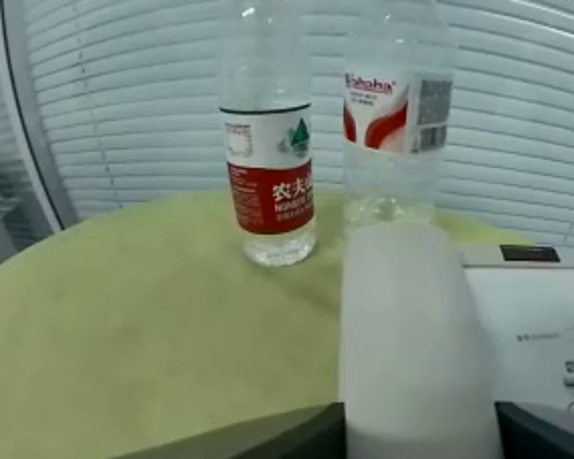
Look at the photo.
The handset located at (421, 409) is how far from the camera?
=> about 7.0 centimetres
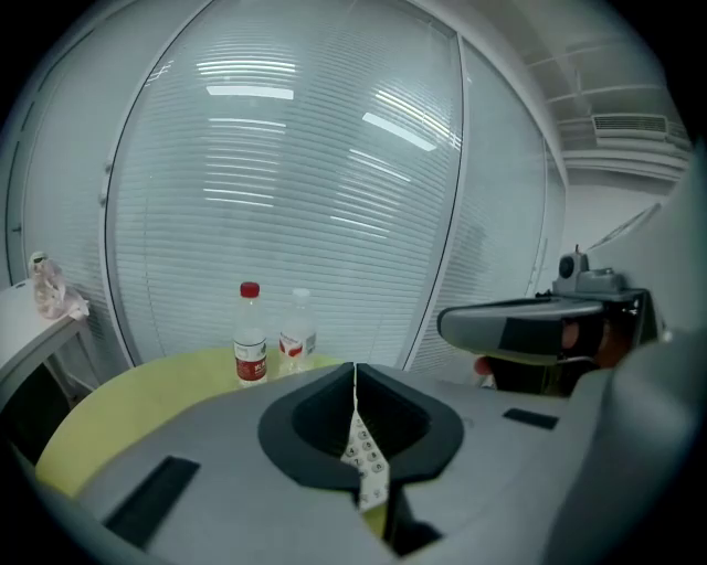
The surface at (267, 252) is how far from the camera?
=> about 39.9 centimetres
